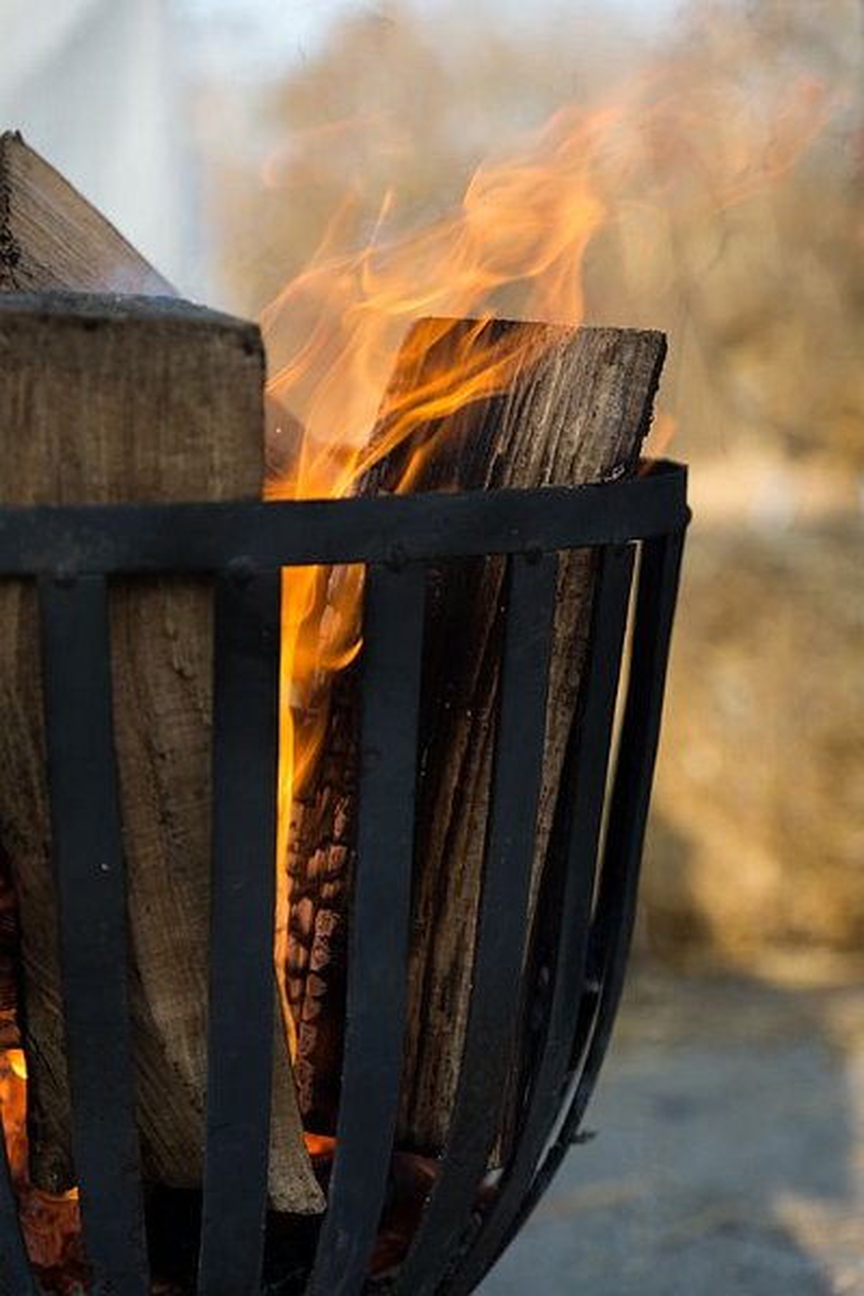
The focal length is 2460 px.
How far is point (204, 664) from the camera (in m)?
0.787
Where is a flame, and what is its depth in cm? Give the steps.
Pixel: (461, 275)
Edge pixels: (279, 975), (659, 76)
Size in the image = sqrt((659 - 279)**2 + (975 - 76)**2) = 976 px
Real size ~ 40.0 cm
Depth = focal length * real size / size in the image = 2460 * 40.0 / 976 = 100.8 cm
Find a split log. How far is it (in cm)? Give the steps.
Pixel: (478, 452)
Edge pixels: (329, 1119), (556, 329)
Size in the image = sqrt((556 - 329)**2 + (1119 - 329)**2) = 822 px
Real size ~ 29.8 cm
Depth = focal length * real size / size in the image = 2460 * 29.8 / 822 = 89.2 cm
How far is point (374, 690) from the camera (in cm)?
79.2
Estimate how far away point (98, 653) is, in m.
0.755
